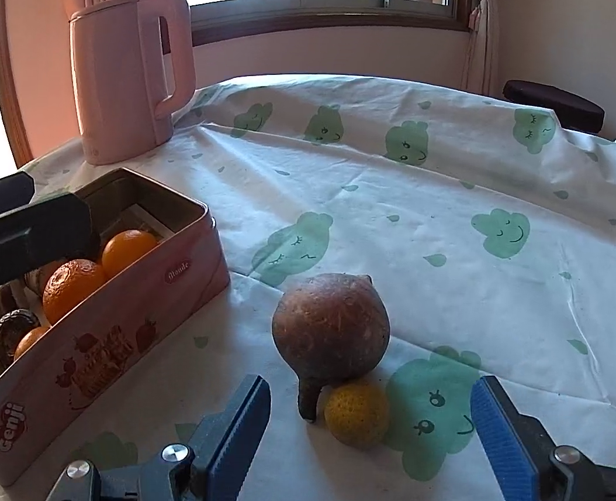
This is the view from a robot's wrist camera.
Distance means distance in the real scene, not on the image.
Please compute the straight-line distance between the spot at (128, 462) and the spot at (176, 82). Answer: 40.3cm
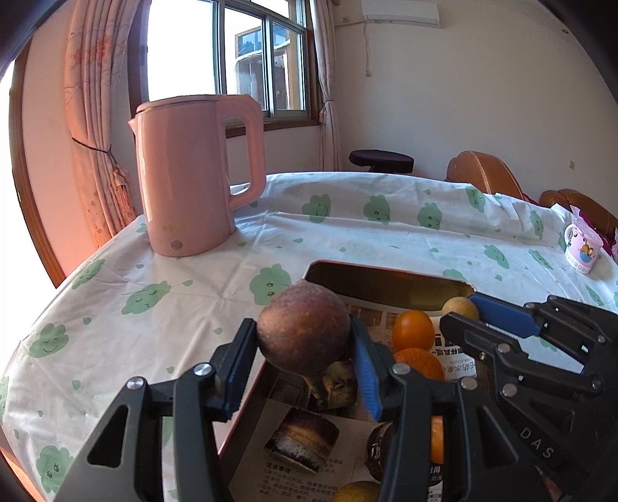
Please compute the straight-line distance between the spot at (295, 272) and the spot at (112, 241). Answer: 31.2cm
